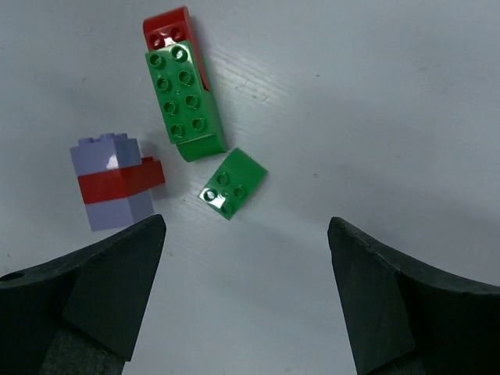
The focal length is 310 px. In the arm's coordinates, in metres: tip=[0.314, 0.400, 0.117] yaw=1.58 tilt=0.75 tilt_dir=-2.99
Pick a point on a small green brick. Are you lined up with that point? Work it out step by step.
Small green brick: pixel (233, 183)
Going straight down, the gripper lands at: (267, 192)
Error right in the picture ≈ -0.024 m
Error up in the picture ≈ 0.009 m
Picture right, in the arm's axes = (cos(yaw), sin(yaw)) = (cos(1.58), sin(1.58)) = (-0.009, 1.000)
Picture up, in the arm's axes = (-sin(yaw), cos(yaw)) = (-1.000, -0.009)
Move = error right · picture right + error up · picture up = -0.024 · (-0.009, 1.000) + 0.009 · (-1.000, -0.009) = (-0.009, -0.024) m
Target = tip + move = (0.314, 0.400) + (-0.009, -0.024) = (0.305, 0.376) m
Distance to move = √((-0.009)² + (-0.024)²) = 0.026 m
Lined up (within 0.02 m)? 0.026 ≥ 0.02, so no
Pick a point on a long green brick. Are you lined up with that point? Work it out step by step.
Long green brick: pixel (183, 98)
Going straight down, the gripper lands at: (267, 192)
Error right in the picture ≈ -0.051 m
Error up in the picture ≈ 0.068 m
Picture right, in the arm's axes = (cos(yaw), sin(yaw)) = (cos(1.58), sin(1.58)) = (-0.009, 1.000)
Picture up, in the arm's axes = (-sin(yaw), cos(yaw)) = (-1.000, -0.009)
Move = error right · picture right + error up · picture up = -0.051 · (-0.009, 1.000) + 0.068 · (-1.000, -0.009) = (-0.068, -0.052) m
Target = tip + move = (0.314, 0.400) + (-0.068, -0.052) = (0.246, 0.348) m
Distance to move = √((-0.068)² + (-0.052)²) = 0.086 m
Lined up (within 0.02 m)? 0.086 ≥ 0.02, so no
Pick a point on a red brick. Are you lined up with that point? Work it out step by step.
Red brick: pixel (169, 28)
Going straight down, the gripper lands at: (267, 192)
Error right in the picture ≈ -0.063 m
Error up in the picture ≈ 0.117 m
Picture right, in the arm's axes = (cos(yaw), sin(yaw)) = (cos(1.58), sin(1.58)) = (-0.009, 1.000)
Picture up, in the arm's axes = (-sin(yaw), cos(yaw)) = (-1.000, -0.009)
Move = error right · picture right + error up · picture up = -0.063 · (-0.009, 1.000) + 0.117 · (-1.000, -0.009) = (-0.116, -0.064) m
Target = tip + move = (0.314, 0.400) + (-0.116, -0.064) = (0.198, 0.336) m
Distance to move = √((-0.116)² + (-0.064)²) = 0.132 m
Lined up (within 0.02 m)? 0.132 ≥ 0.02, so no
